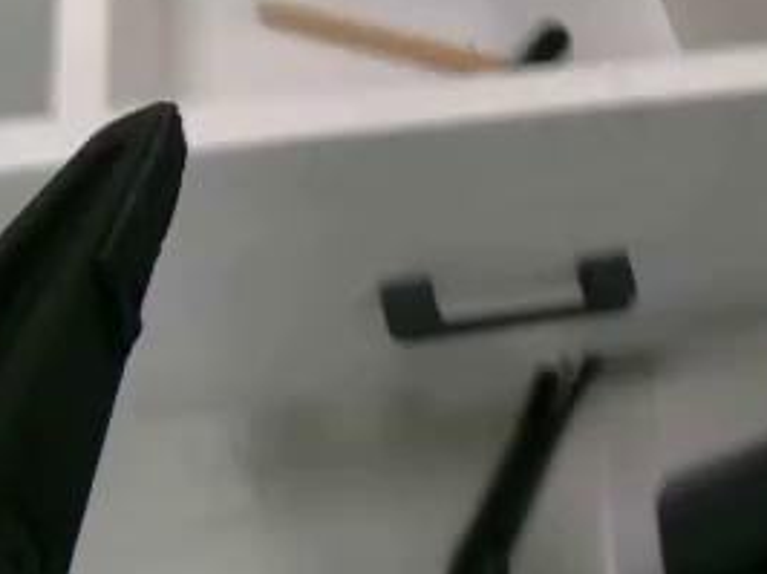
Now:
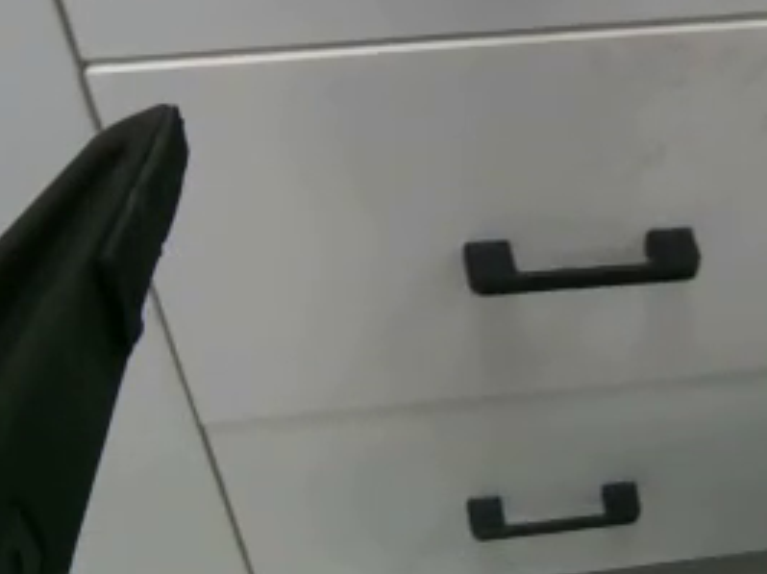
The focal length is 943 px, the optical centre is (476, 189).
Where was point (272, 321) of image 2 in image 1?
out of view
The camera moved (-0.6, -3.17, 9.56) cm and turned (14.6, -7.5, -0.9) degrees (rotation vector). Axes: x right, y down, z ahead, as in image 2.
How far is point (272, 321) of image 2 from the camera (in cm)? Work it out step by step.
Same point in image 1: out of view, so can't triangulate
Depth by eye ≈ 41.9 cm
